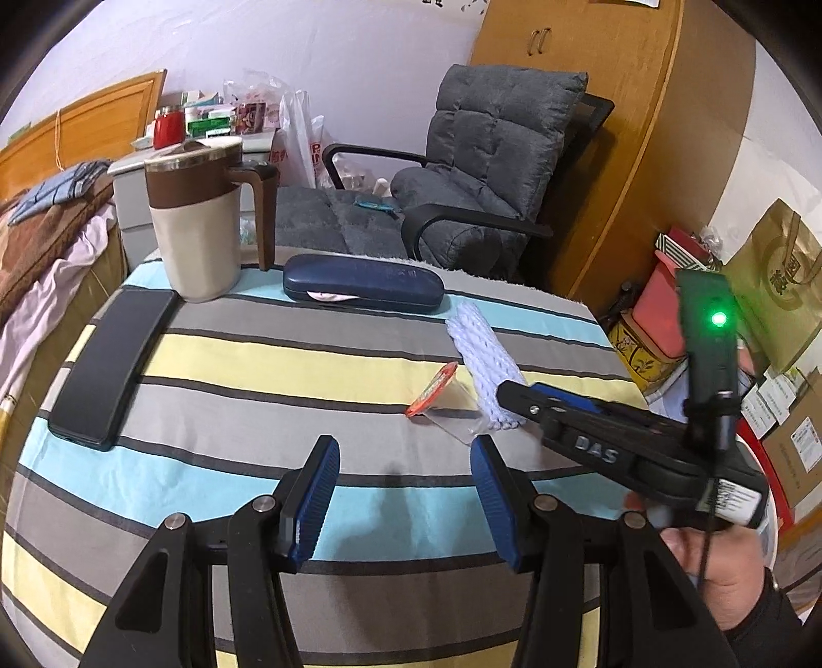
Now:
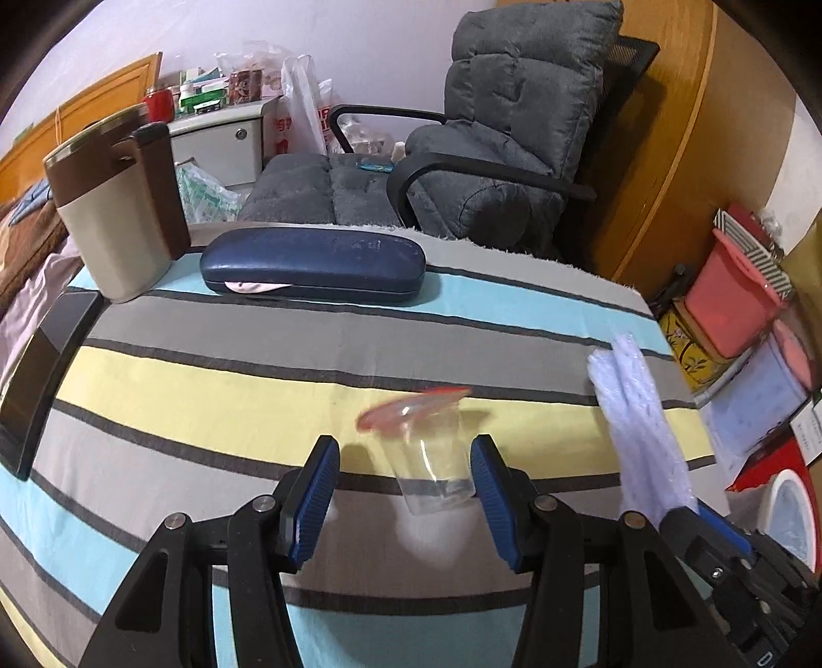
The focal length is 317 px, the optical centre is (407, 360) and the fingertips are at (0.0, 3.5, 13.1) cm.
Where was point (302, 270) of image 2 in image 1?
[368, 287]
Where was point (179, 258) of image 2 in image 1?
[247, 272]
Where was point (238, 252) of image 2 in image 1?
[315, 271]
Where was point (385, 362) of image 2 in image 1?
[429, 348]
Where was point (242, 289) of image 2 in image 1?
[322, 298]
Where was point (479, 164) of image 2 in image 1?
[467, 213]
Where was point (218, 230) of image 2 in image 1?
[287, 253]
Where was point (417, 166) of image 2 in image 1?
[428, 215]
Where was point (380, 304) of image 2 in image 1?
[417, 313]
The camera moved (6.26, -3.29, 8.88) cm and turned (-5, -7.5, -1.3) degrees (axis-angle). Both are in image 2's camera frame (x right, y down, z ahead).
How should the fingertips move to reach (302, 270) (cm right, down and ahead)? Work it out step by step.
Same point in image 1: (368, 287)
Lens distortion: small
Corrected for the turn = (368, 287) rotated by (5, 7.5, 1.3) degrees = (411, 257)
Parallax in x = 411 - 302 = 109 px
Pixels from centre = 411 - 407 = 4 px
Depth = (focal length * move right - pixels from centre * move ahead) / parallax = (317 * 6.26 - 4 * 8.88) / 109 = (1984.42 - 35.52) / 109 = 1948.9 / 109 = 17.9 cm
Right of the camera ~ -6.4 cm
Down from the camera ~ -5.4 cm
From the fingertips = (right, down, depth) - fingertips = (-6.4, -5.4, 17.9) - (0.0, 3.5, 13.1) = (-6.4, -8.9, 4.8) cm
Would the fingertips close on that exact spot? no
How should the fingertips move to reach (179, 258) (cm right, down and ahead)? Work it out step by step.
Same point in image 1: (247, 272)
Lens distortion: too large to triangulate
Depth by eye ~ 16.0 cm
Right of the camera ~ -15.0 cm
Down from the camera ~ -6.7 cm
From the fingertips = (right, down, depth) - fingertips = (-15.0, -6.7, 16.0) - (0.0, 3.5, 13.1) = (-15.0, -10.2, 2.9) cm
Would the fingertips close on that exact spot? no
